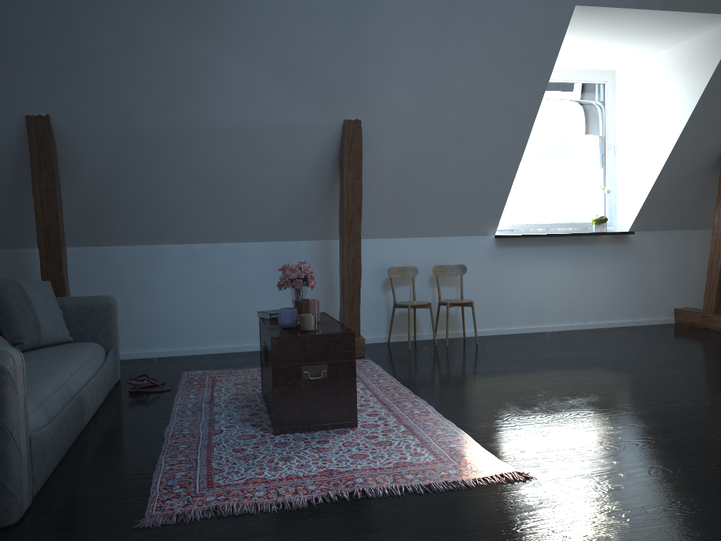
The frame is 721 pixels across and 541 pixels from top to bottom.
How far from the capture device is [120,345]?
5.22 metres

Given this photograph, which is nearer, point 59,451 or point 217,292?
point 59,451

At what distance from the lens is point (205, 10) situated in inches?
158

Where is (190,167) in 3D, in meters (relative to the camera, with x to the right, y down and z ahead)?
(-1.31, -0.79, 4.80)

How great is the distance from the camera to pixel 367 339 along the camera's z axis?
5.69 m

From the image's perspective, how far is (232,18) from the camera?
13.4 feet

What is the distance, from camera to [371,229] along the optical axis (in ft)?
18.3

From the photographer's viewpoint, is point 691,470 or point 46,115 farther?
point 46,115

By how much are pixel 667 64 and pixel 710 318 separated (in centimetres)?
240

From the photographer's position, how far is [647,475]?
8.07 ft

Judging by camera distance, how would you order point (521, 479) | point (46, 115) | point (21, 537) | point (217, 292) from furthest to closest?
1. point (217, 292)
2. point (46, 115)
3. point (521, 479)
4. point (21, 537)

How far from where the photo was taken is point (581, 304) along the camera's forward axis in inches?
243

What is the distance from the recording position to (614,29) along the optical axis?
5033 millimetres

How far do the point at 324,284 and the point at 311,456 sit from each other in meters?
2.91

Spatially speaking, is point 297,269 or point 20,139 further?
point 20,139

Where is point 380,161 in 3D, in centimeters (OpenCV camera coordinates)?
(16, -89, 510)

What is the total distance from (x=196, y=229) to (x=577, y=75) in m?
4.03

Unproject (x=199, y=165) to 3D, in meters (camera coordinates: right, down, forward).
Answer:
(-1.24, -0.81, 4.80)

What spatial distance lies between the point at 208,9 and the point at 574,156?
19717 millimetres

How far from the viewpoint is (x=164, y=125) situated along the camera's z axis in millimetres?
4523

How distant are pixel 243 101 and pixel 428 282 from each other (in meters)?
2.38

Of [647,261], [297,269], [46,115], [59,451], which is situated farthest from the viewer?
[647,261]

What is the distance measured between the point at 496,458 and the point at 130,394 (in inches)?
96.9
